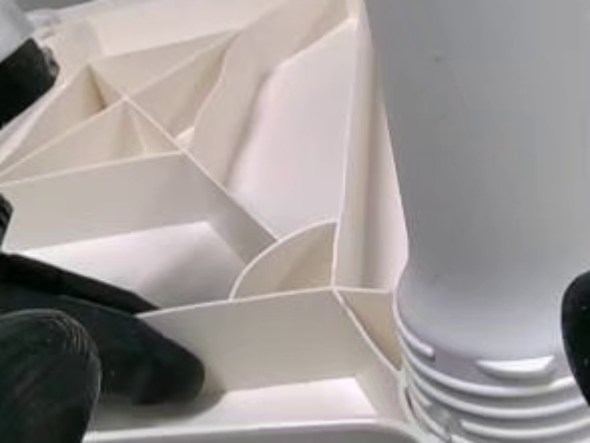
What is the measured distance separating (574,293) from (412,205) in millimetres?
63

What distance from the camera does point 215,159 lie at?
15.88 inches

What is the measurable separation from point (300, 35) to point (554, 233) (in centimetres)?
35.6

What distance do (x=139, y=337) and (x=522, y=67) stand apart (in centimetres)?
13.9

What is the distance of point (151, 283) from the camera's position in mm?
319

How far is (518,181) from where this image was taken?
14.5cm

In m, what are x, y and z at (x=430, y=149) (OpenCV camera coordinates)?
(0.024, -0.013, 0.147)

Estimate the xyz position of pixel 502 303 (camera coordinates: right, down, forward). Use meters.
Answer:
(0.041, 0.016, 0.161)

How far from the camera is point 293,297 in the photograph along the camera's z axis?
0.237 metres

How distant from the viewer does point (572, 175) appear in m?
0.145

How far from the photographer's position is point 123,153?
422 mm

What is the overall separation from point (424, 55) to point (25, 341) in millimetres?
81

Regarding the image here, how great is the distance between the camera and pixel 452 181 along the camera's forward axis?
0.487ft

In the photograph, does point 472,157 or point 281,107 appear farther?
point 281,107

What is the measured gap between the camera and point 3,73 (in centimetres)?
21.3

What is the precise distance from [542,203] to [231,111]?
0.299m

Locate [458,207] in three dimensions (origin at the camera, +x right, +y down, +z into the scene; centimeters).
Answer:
(3.0, -0.3, 15.2)

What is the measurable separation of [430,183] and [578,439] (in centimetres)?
6.3

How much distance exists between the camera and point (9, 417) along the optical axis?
0.243 feet
